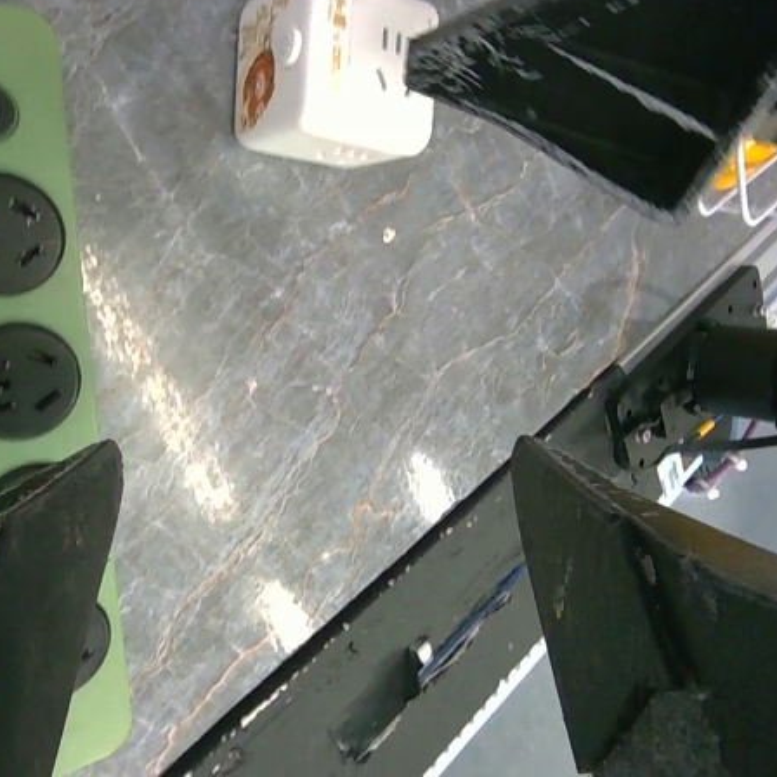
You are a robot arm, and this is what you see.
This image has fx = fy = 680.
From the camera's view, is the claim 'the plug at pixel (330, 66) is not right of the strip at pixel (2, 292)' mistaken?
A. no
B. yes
B. yes
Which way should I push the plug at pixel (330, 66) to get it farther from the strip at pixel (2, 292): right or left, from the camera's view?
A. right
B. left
A. right
